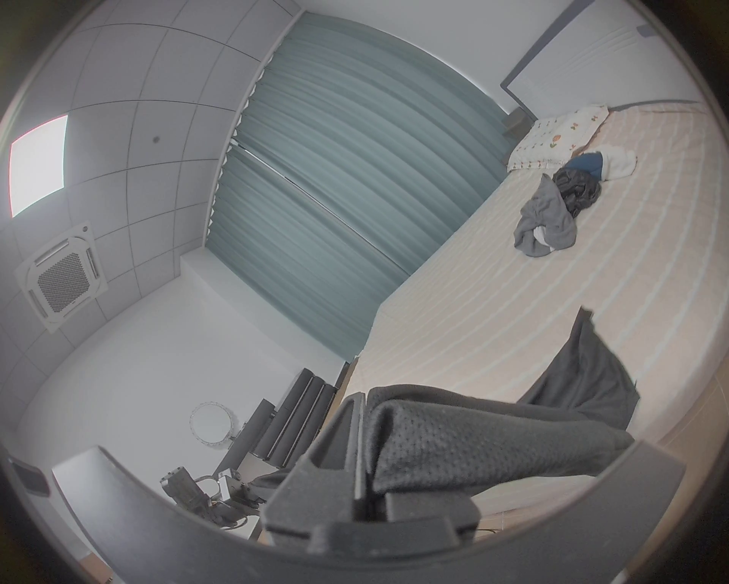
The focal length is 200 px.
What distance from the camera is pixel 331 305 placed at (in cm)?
241.3

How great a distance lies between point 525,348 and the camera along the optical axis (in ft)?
1.18

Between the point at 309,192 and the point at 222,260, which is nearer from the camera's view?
the point at 309,192

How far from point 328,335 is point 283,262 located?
115.0 cm

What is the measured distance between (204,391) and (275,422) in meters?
0.95

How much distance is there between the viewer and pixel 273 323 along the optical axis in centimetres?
257.1

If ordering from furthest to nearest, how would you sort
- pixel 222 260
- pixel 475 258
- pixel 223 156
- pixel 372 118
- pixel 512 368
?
pixel 222 260 → pixel 223 156 → pixel 372 118 → pixel 475 258 → pixel 512 368

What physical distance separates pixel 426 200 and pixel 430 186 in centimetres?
13.1

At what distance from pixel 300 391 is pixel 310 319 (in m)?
0.96

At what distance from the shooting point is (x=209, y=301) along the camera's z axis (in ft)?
7.73

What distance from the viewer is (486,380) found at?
0.40 meters

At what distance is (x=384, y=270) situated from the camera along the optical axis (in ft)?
6.56

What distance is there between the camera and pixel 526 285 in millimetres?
460

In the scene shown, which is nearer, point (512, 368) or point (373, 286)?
point (512, 368)

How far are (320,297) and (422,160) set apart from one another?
1.83m

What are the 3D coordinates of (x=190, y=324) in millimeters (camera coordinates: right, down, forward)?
(-2295, 423, 2055)

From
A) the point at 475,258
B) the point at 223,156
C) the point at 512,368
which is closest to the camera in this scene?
the point at 512,368

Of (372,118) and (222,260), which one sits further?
(222,260)

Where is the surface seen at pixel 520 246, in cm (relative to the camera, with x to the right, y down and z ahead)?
(53.5, -15.5, 55.3)

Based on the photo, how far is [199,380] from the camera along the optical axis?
179.2cm

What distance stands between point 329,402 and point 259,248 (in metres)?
2.16

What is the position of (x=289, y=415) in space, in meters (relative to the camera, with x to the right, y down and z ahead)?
(-0.844, 1.403, 1.939)

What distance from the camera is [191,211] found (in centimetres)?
188.3
